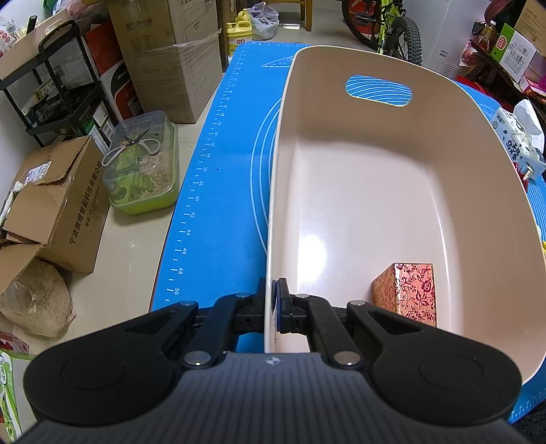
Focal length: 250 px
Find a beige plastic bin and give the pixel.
(385,205)

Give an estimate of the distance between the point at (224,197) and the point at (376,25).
1.210 meters

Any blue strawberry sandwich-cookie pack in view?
No

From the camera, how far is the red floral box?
0.156 meters

